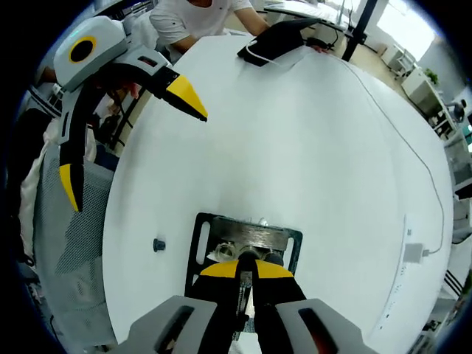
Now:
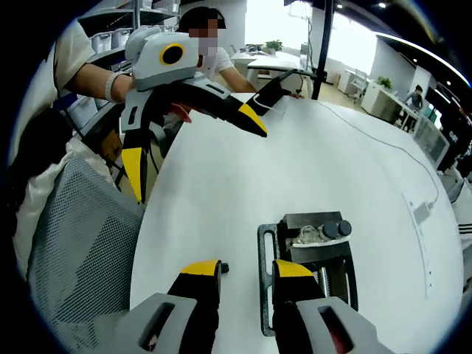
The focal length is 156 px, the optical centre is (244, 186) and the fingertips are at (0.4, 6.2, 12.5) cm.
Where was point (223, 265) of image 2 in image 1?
[159, 243]
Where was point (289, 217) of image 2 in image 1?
[217, 223]
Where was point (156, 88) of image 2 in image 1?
[86, 81]
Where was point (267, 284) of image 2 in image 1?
[193, 271]
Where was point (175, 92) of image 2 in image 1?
[111, 73]
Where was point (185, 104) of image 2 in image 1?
[124, 81]
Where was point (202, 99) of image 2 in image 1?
[135, 76]
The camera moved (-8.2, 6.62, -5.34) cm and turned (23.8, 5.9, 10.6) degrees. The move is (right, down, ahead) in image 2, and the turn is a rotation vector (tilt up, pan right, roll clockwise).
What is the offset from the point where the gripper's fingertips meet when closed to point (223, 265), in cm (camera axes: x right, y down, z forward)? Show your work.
In image 1: (159, 243)
Lens distortion: too large to triangulate
Estimated depth ≈ 17.1 cm
Right of the camera ≈ -2.5 cm
Down from the camera ≈ 9.5 cm
From the fingertips = (right, down, depth) − fingertips = (-2.5, 9.5, 17.1) − (0.4, 6.2, 12.5) = (-2.9, 3.3, 4.6) cm
Would the fingertips close on that exact spot? no
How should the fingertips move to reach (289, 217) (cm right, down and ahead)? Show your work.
In image 1: (217, 223)
Lens distortion: small
With the camera's turn undone = (217, 223) rotated by (-23.8, -5.9, -10.6) degrees = (208, 314)
Disparity in y = 314 − 217 = 97 px
Pixels from centre = 314 − 186 = 128 px
Depth = (focal length × move down − pixels from centre × move ahead) / disparity = (156 × 6.62 − 128 × (-5.34)) / 97 = (1032.72 − (-683.52)) / 97 = 1716.24 / 97 = 17.7 cm
Right of the camera ≈ 5.3 cm
Down from the camera ≈ 3.6 cm
From the fingertips = (right, down, depth) − fingertips = (5.3, 3.6, 17.7) − (0.4, 6.2, 12.5) = (4.9, -2.6, 5.2) cm
Would the fingertips close on that exact spot? no
